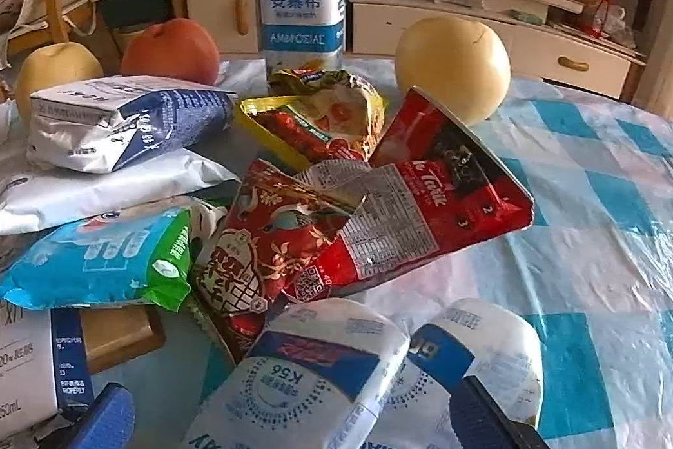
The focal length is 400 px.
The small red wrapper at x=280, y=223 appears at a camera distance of 13.8 cm.
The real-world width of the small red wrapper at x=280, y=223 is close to 3.4 cm.
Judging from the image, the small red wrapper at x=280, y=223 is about 6.4 cm long.
